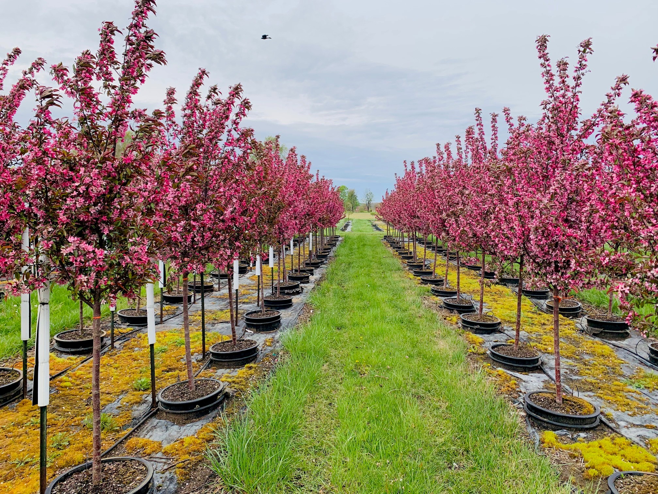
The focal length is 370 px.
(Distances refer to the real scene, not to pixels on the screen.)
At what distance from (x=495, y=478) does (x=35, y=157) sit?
170 inches

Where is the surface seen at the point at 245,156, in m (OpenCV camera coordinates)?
(-1.19, -1.28, 5.23)

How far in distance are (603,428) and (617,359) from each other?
237 centimetres

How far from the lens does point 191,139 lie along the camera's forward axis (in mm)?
4543

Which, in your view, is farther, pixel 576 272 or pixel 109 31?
pixel 576 272

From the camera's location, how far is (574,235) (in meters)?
3.67

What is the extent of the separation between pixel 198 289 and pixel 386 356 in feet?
22.2

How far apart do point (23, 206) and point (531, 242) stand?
4.80m

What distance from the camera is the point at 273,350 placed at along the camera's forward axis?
6207 mm

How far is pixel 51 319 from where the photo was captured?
7.01 m

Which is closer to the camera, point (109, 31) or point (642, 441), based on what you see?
point (109, 31)

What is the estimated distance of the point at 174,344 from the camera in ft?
20.7

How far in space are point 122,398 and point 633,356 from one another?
745cm

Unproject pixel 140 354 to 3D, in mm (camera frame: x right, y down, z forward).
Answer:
(-2999, 1716, 5852)

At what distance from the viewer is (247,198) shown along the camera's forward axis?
575 centimetres

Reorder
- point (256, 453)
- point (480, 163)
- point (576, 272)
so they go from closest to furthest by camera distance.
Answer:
1. point (256, 453)
2. point (576, 272)
3. point (480, 163)

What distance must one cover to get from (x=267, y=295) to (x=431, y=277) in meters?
5.09

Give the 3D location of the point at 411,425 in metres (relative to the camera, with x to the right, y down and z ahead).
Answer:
(0.85, 1.84, 3.79)

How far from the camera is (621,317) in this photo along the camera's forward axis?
22.6ft

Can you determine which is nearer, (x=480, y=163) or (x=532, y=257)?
(x=532, y=257)

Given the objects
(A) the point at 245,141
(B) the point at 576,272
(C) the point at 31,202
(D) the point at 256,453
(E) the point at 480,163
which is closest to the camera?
(C) the point at 31,202

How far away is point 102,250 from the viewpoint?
259 cm

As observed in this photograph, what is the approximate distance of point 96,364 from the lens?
2920mm
